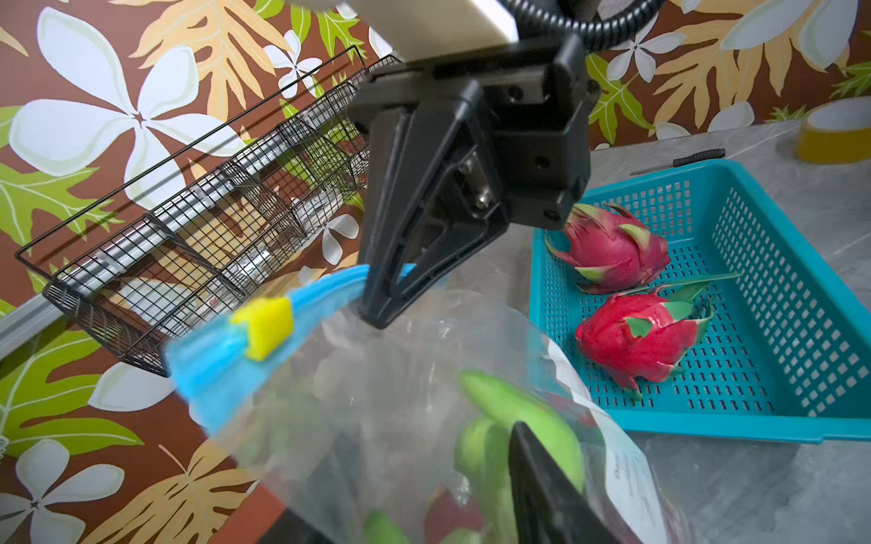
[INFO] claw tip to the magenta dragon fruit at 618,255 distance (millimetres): 407
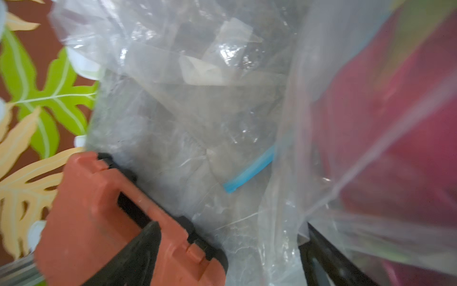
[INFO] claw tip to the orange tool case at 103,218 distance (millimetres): 202
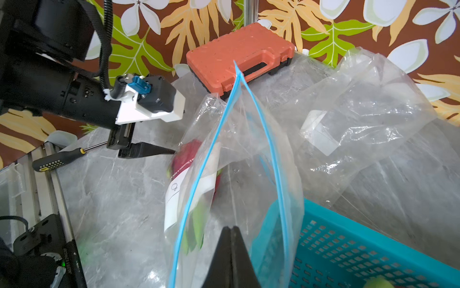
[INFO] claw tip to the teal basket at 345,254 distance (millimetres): 203
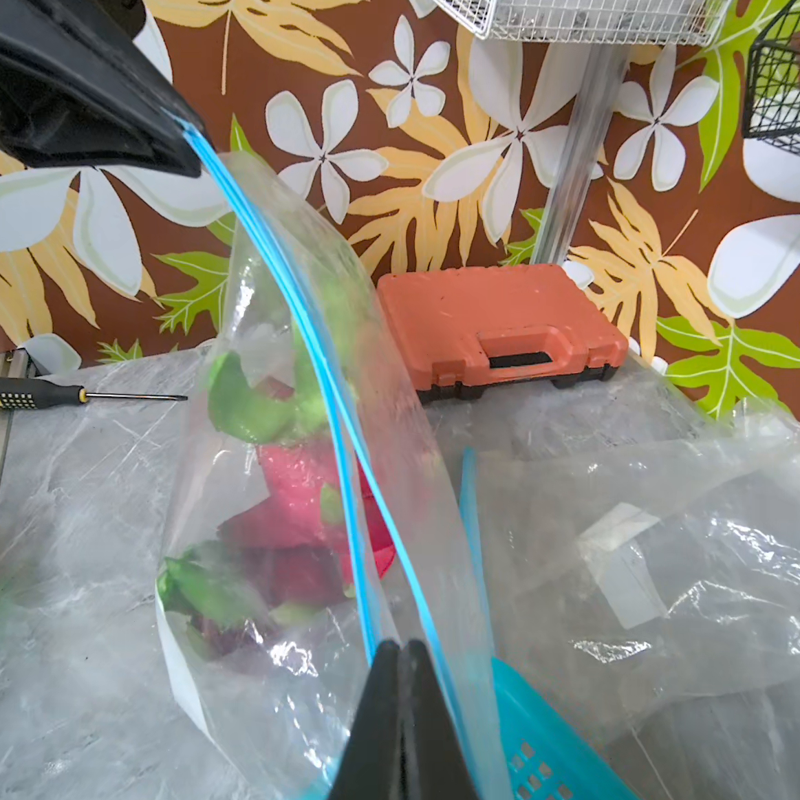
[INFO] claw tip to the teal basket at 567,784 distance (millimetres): 181
